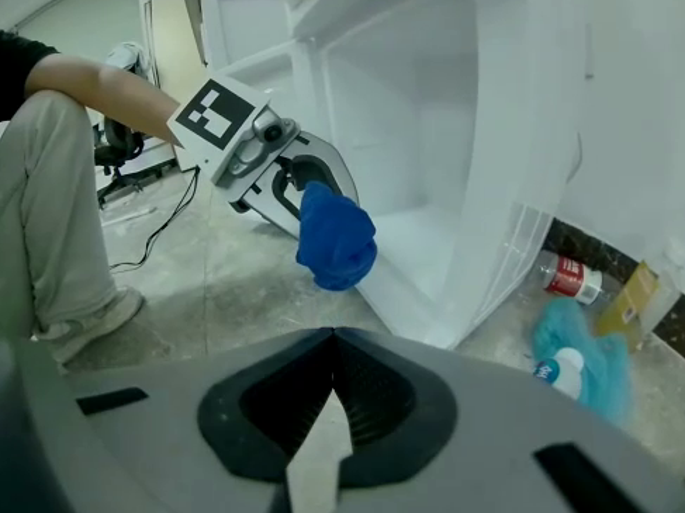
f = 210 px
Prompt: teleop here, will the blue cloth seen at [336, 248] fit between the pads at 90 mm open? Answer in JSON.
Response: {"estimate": true}

